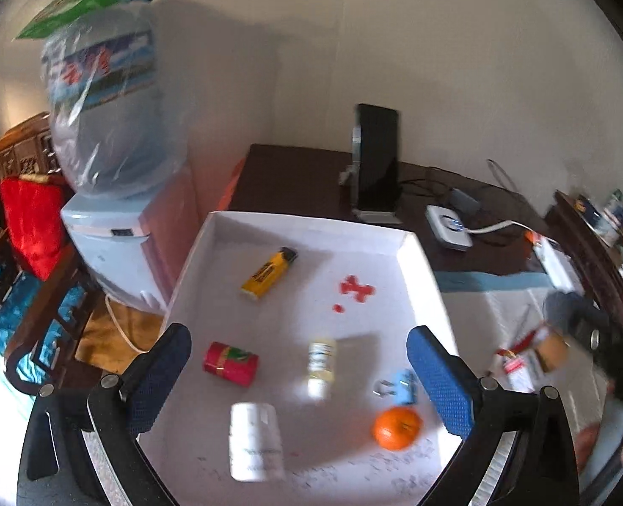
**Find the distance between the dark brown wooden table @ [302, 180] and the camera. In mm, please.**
I'd say 443 mm.

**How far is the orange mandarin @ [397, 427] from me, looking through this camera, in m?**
Maybe 0.157 m.

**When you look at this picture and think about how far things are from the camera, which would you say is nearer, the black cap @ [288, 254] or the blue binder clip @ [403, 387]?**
The nearer one is the blue binder clip.

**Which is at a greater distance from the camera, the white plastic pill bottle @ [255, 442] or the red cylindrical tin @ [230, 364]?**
I'd go with the red cylindrical tin.

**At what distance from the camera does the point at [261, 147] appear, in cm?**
About 53.0 cm.

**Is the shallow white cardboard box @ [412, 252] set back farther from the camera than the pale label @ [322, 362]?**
Yes

